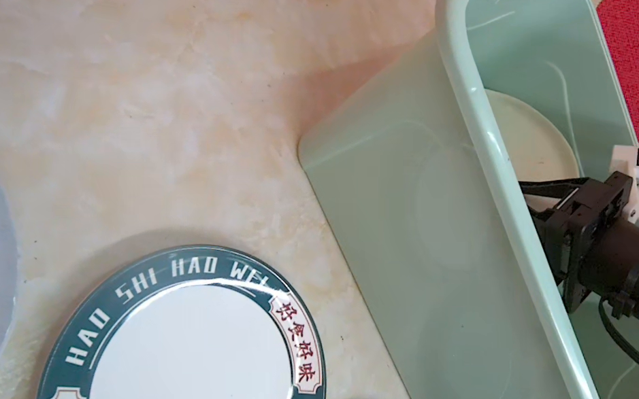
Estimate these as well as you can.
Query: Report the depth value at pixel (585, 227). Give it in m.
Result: Approximately 0.272 metres.
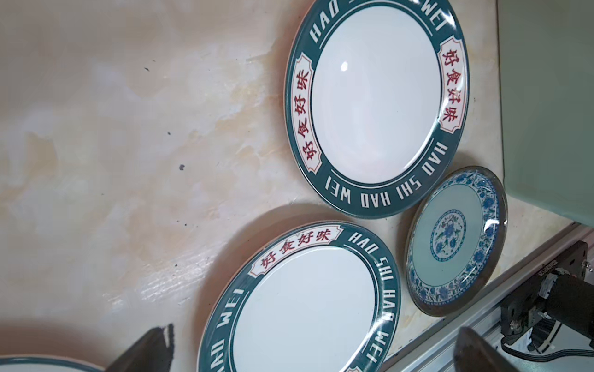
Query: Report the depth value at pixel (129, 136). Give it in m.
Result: Approximately 0.185 metres.
